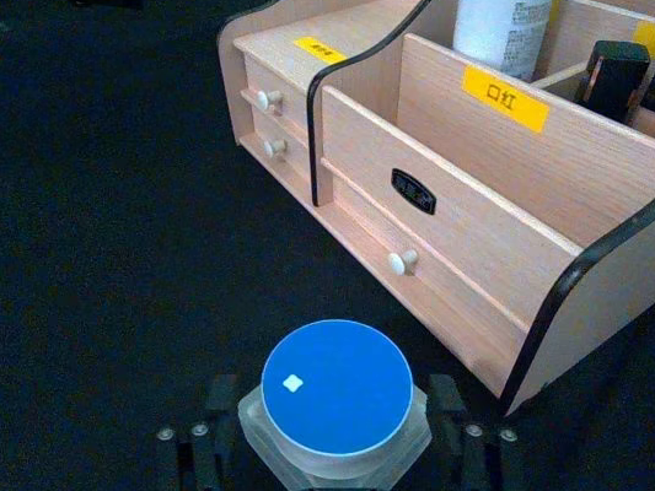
Of point (x=613, y=133) and the blue-lidded jar at (x=336, y=386), the one farther from the camera is point (x=613, y=133).
Point (x=531, y=44) lies at roughly nine inches from the camera.
Seen from the camera, point (x=375, y=134) lies at a depth of nine inches.
Seen from the camera, point (x=336, y=181) lies at a depth of twelve inches.
Given point (x=311, y=405) and point (x=191, y=28), the farther one from the lens is point (x=191, y=28).
The distance from the camera to point (x=316, y=292) is eleven inches.
